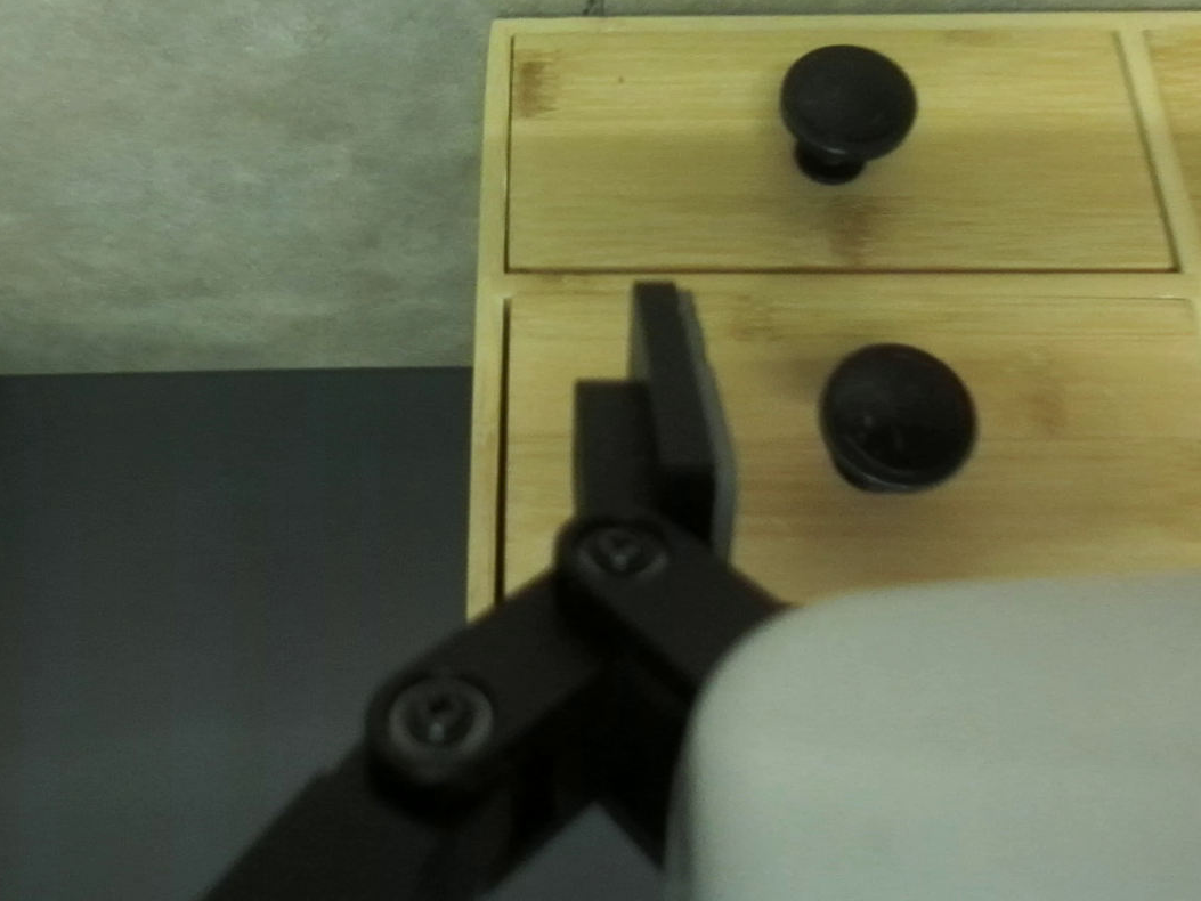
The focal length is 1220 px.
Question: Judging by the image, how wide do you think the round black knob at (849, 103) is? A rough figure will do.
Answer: 3 cm

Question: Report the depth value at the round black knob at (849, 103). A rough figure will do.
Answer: 25 cm

